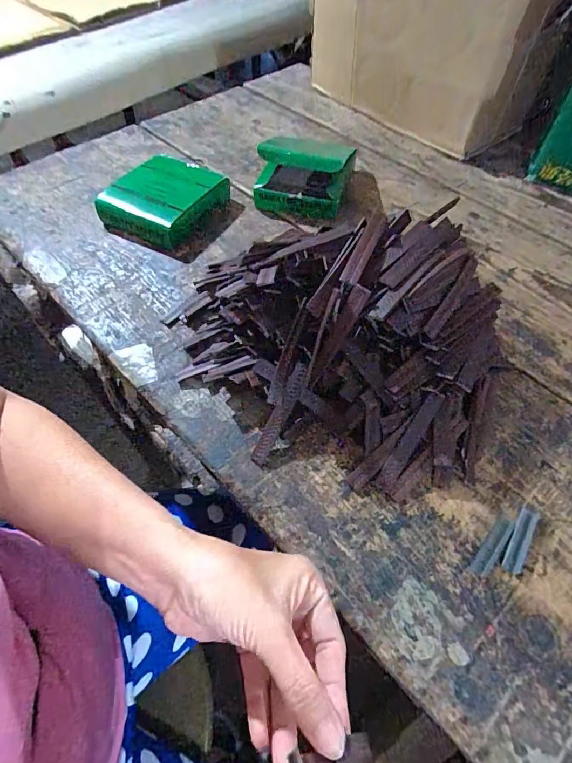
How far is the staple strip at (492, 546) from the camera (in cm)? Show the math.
Edges: (508, 518), (477, 575)
True span ≈ 4.9 cm
Span in the image = √((508 - 477)² + (575 - 518)²) = 65 px
Focal length ≈ 410 px
Depth = focal length × true span / span in the image = 410 × 4.9 / 65 = 30.9 cm
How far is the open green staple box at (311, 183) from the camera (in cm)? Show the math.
Edges: (256, 179), (349, 178)
True span ≈ 11.7 cm
Span in the image = √((349 - 256)² + (179 - 178)²) = 93 px
Depth = focal length × true span / span in the image = 410 × 11.7 / 93 = 51.6 cm
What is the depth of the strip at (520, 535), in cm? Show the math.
Edges: (531, 509), (508, 573)
True span ≈ 5.1 cm
Span in the image = √((531 - 508)² + (573 - 509)²) = 68 px
Depth = focal length × true span / span in the image = 410 × 5.1 / 68 = 30.8 cm
